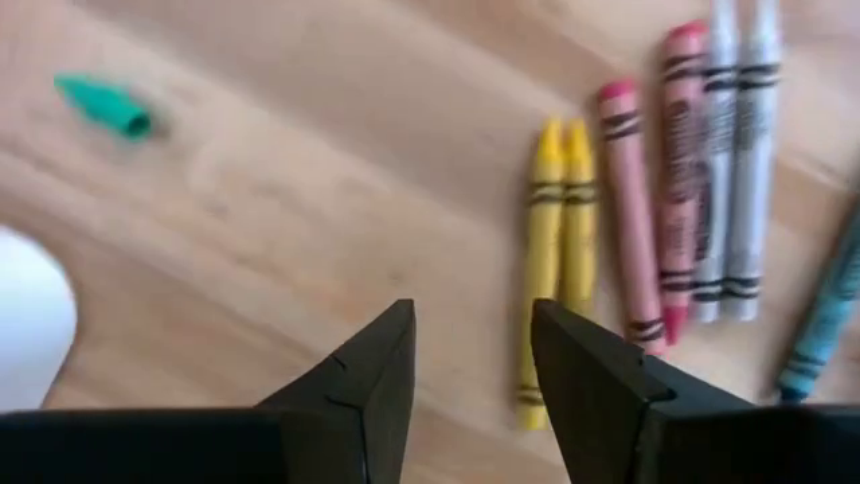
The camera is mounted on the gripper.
The actual length of the green crayon stub is close to 0.029 meters.
The estimated width of the green crayon stub is 0.012 meters.
The green crayon stub sits 0.118 meters from the camera.
